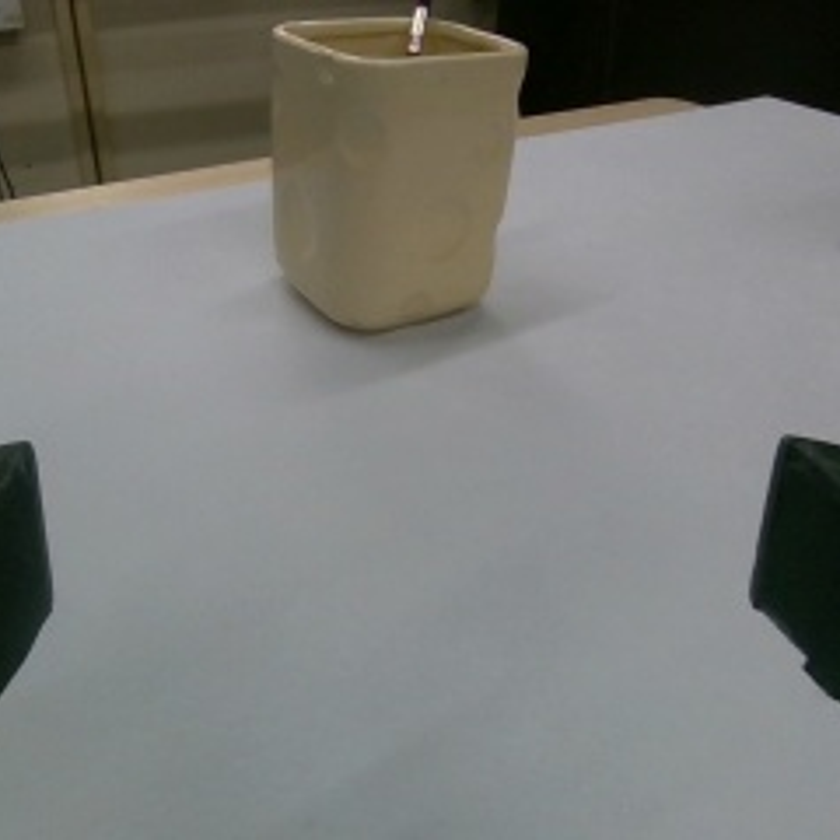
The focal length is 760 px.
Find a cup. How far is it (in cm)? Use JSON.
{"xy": [393, 120], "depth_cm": 26.4}
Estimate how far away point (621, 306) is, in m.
0.349
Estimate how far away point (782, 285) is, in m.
0.372
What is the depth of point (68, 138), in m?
1.412
